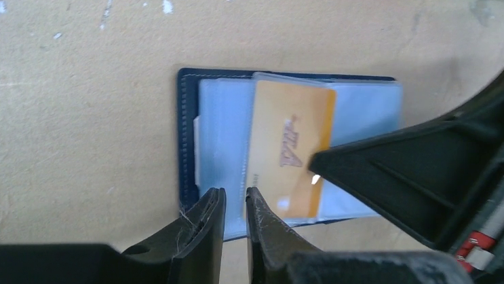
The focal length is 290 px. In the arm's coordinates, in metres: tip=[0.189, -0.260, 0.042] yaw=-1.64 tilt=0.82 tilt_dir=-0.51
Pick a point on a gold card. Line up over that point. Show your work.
Gold card: pixel (292, 121)
Spot straight below the gripper: (219, 183)
Gap right in the image ≈ 0.046 m
Gap up in the image ≈ 0.035 m
Image right, in the arm's axes = (cos(yaw), sin(yaw)) = (cos(-1.64), sin(-1.64)) = (-0.069, -0.998)
Image up, in the arm's axes = (-sin(yaw), cos(yaw)) = (0.998, -0.069)
Move = gap right × image right + gap up × image up = 0.046 × (-0.069, -0.998) + 0.035 × (0.998, -0.069) = (0.032, -0.048) m
Goal = tip + move = (0.189, -0.260) + (0.032, -0.048) = (0.221, -0.308) m
Length of the move = √(0.032² + (-0.048)²) = 0.058 m
Already lined up (within 0.02 m)? 0.058 ≥ 0.02, so no
